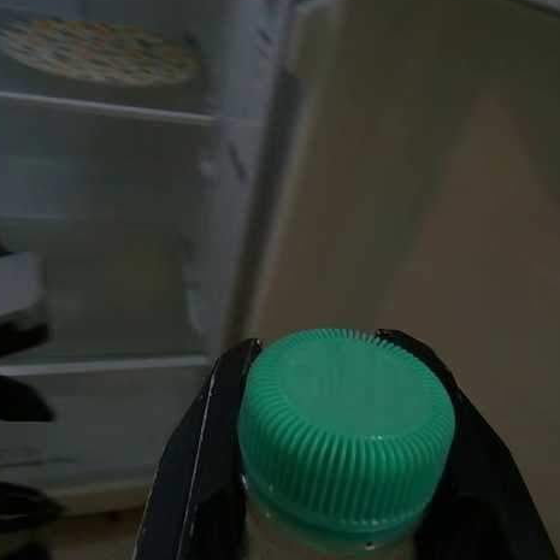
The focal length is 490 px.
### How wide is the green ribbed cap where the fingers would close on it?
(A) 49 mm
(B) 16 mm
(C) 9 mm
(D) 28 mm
D

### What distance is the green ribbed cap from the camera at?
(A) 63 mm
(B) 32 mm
A

